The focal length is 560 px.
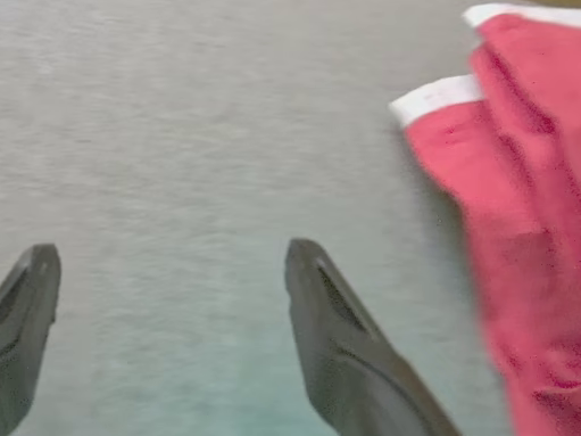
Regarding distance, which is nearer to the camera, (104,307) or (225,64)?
(104,307)

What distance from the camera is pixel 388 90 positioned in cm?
24.5

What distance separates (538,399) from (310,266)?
0.318 ft

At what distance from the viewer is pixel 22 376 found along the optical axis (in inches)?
3.13

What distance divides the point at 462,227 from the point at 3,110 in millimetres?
159

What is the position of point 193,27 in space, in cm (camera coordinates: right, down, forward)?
(-4.1, -8.2, 23.8)

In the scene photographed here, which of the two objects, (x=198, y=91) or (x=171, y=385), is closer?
(x=171, y=385)

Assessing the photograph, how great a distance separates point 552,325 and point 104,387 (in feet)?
0.391

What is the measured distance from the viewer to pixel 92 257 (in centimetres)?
15.1

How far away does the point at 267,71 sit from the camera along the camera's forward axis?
0.231 metres

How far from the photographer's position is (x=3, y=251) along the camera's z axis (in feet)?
0.470

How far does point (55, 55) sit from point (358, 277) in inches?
5.36

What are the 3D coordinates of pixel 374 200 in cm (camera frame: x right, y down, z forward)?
(2.7, -0.6, 19.9)

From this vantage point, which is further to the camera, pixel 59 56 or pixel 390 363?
pixel 59 56

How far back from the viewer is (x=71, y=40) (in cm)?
20.9

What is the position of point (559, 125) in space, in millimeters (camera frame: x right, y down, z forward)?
(74, -26, 177)

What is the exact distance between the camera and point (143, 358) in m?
0.139

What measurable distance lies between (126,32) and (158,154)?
0.072m

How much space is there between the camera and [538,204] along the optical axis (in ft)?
0.568

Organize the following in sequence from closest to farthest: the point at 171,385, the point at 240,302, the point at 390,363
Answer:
the point at 390,363, the point at 171,385, the point at 240,302

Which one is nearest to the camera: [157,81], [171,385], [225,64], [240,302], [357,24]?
[171,385]

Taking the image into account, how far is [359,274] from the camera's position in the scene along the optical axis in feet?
0.582
